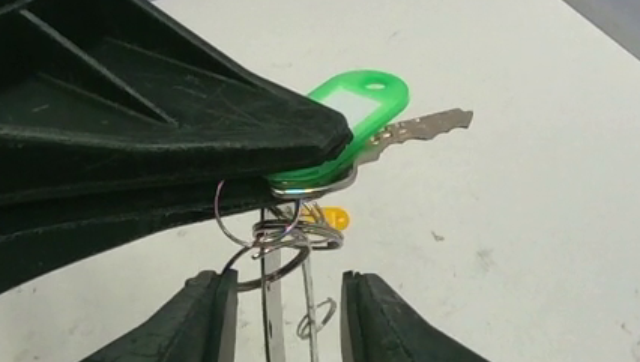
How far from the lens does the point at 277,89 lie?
0.148 meters

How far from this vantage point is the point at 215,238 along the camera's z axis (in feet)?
1.660

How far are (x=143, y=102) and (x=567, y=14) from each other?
0.652m

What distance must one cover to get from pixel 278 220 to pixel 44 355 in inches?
14.01

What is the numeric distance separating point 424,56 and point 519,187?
19.2 cm

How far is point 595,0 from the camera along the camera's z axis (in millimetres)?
729

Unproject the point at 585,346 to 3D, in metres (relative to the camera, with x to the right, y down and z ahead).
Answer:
(0.173, 0.108, 0.426)

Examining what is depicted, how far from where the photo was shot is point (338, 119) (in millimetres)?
140

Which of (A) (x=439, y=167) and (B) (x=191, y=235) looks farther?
(A) (x=439, y=167)

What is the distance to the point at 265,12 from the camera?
0.729 m

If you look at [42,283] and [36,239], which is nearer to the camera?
[36,239]

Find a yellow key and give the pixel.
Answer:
(326, 215)

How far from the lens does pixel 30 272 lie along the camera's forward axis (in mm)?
143

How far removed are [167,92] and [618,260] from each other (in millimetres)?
417

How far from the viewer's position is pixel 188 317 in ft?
0.357

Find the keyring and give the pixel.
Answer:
(277, 347)

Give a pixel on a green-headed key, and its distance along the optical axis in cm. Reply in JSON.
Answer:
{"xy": [356, 120], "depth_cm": 14.9}

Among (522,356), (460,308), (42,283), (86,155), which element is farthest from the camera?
(42,283)

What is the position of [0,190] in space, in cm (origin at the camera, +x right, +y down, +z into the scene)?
(-6.4, 0.2, 12.7)

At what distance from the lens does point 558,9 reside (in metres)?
0.705
